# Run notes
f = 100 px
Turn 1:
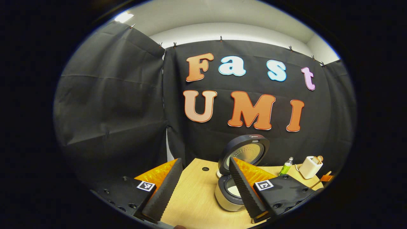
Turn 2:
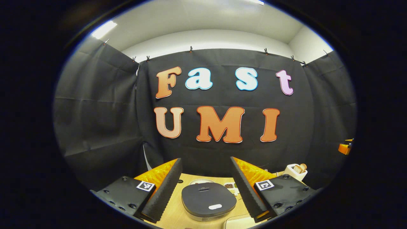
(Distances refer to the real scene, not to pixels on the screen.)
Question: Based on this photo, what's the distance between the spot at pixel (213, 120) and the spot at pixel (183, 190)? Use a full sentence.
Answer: Going straight from the spot at pixel (213, 120) to the spot at pixel (183, 190) covers 59.0 cm.

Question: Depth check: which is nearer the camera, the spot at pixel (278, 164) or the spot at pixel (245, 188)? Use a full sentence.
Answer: In the depth comparison of the spot at pixel (278, 164) and the spot at pixel (245, 188), the closer one is the spot at pixel (245, 188).

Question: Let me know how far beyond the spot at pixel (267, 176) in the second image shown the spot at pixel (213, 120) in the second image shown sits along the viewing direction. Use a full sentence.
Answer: The distance from the camera to the spot at pixel (213, 120) in the second image shown minus the distance to the spot at pixel (267, 176) in the second image shown comes out to 70.7 cm.

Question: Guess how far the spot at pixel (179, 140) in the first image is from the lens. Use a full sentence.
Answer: The image puts the spot at pixel (179, 140) in the first image at a depth of 110.1 cm.

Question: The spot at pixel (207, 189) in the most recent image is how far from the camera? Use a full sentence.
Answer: The spot at pixel (207, 189) in the most recent image lies at roughly 38.5 cm from the camera.

